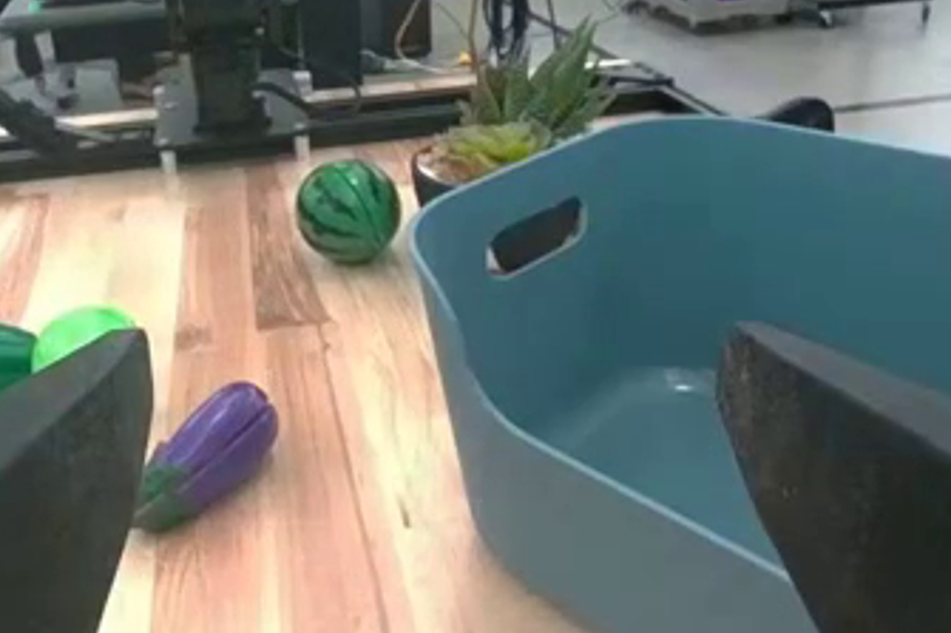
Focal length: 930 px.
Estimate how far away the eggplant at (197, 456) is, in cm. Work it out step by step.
Real size ≈ 3.1 cm
Opposite edges: (173, 431), (228, 489)
Apparent size = sqrt((228 - 173)^2 + (489 - 431)^2) = 80 px
Depth = focal length * real size / apparent size = 930 * 3.1 / 80 = 36.0 cm
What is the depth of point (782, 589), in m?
0.21
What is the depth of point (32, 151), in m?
0.75
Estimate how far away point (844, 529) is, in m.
0.08
